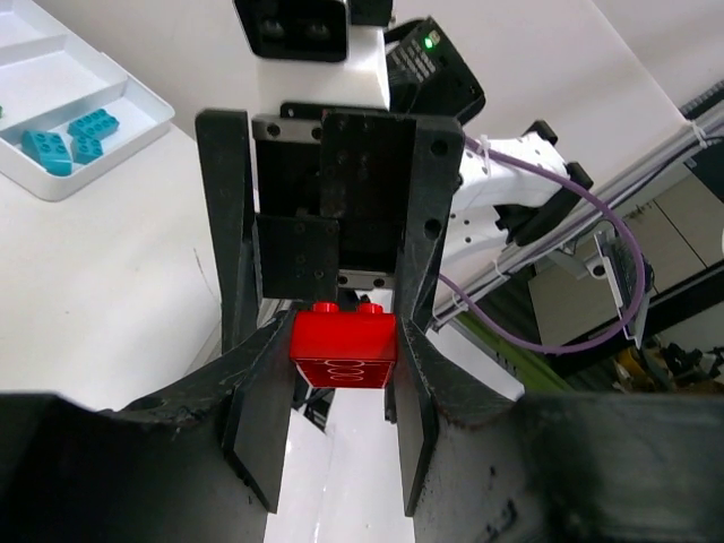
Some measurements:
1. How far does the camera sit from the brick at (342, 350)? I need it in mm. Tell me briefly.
The brick at (342, 350) lies at roughly 132mm from the camera.
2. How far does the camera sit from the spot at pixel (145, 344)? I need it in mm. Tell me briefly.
The spot at pixel (145, 344) lies at roughly 495mm from the camera.
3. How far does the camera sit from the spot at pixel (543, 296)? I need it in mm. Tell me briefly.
The spot at pixel (543, 296) lies at roughly 3800mm from the camera.
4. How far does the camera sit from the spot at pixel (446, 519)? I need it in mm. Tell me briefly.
The spot at pixel (446, 519) lies at roughly 66mm from the camera.
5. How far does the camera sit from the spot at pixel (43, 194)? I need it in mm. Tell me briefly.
The spot at pixel (43, 194) lies at roughly 505mm from the camera.
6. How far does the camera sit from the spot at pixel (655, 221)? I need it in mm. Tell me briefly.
The spot at pixel (655, 221) lies at roughly 3318mm from the camera.
